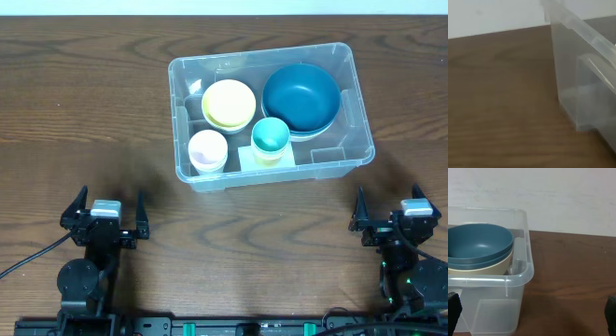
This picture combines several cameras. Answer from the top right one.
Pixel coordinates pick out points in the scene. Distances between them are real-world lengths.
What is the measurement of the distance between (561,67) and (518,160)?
110mm

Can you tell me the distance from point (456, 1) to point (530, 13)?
5.36 inches

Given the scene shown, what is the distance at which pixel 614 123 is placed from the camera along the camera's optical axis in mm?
330

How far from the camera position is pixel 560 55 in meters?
0.348

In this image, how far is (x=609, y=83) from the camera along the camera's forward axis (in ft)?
0.873

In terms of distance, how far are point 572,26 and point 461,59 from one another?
0.290 metres

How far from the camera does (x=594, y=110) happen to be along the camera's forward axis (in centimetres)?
35.7

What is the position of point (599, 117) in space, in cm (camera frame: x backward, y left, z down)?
(-36.1, -6.8, 3.6)

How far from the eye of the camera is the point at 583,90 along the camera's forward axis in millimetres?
337

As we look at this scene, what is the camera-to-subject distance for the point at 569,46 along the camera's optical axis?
317 millimetres

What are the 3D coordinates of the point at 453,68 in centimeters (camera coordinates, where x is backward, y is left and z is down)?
(-50.6, 12.6, -2.6)

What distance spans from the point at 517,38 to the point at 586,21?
21.8 cm

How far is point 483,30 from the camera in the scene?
60.3 centimetres

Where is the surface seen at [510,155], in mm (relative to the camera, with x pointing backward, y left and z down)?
(-342, 24, 75)

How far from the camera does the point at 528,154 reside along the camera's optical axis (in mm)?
344

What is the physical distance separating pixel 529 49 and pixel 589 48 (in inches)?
10.96

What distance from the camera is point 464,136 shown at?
369 mm

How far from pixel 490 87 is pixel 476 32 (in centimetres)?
18.6
